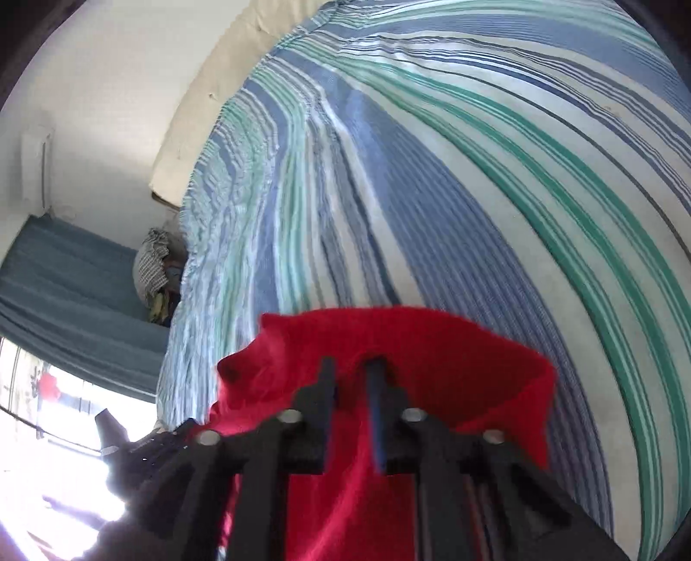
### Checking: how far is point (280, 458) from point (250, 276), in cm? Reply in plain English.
The 3D distance between point (280, 458) and point (250, 276) comes to 28.6cm.

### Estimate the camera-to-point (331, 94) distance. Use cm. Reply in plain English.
Point (331, 94) sits 36.2cm from the camera.

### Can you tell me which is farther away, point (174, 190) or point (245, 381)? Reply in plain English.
Comparing point (245, 381) and point (174, 190), the more distant object is point (174, 190).

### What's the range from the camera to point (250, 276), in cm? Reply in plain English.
Seen from the camera, point (250, 276) lies at a depth of 31.5cm.

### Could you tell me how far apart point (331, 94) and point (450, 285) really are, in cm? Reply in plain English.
From point (331, 94) to point (450, 285) it is 43.5cm.

